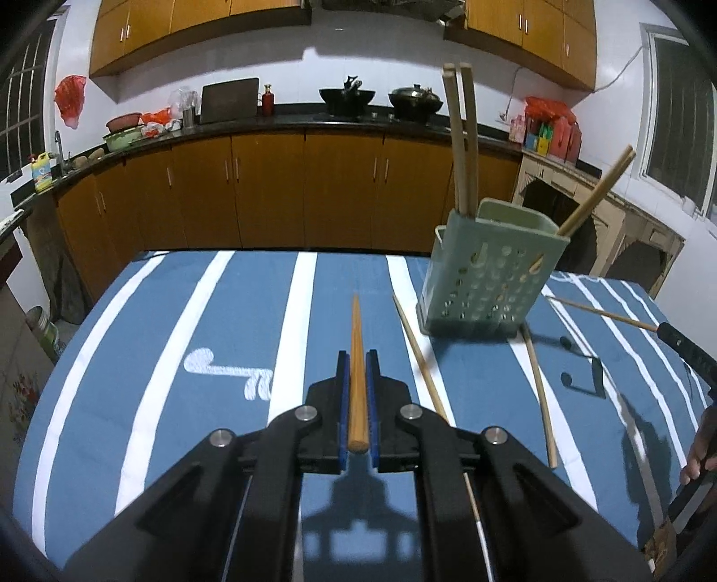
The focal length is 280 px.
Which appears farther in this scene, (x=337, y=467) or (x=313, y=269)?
(x=313, y=269)

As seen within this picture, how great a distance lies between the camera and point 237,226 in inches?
56.27

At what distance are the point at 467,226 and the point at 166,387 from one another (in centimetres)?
31.1

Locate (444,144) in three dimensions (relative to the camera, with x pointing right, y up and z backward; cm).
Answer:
(44.1, 74.9, -120.3)

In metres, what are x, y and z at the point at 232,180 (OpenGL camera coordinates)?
(-0.658, 0.584, -1.253)

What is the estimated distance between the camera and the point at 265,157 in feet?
3.932

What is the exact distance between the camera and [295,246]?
5.056ft

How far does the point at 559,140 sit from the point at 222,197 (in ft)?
7.152

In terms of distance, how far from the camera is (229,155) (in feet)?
3.827

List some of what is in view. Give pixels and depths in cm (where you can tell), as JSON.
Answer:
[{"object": "brown chopstick", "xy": [357, 331]}, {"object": "green perforated utensil holder", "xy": [489, 278], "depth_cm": 24.5}]

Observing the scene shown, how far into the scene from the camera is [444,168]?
4.218 ft

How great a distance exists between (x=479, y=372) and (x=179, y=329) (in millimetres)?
334

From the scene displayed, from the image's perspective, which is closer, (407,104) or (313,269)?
(313,269)

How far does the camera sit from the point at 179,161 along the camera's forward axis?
113.4 centimetres

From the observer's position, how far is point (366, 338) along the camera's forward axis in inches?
11.36

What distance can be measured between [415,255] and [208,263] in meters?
1.392

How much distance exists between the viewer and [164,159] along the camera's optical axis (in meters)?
1.107

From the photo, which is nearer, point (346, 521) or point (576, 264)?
point (346, 521)
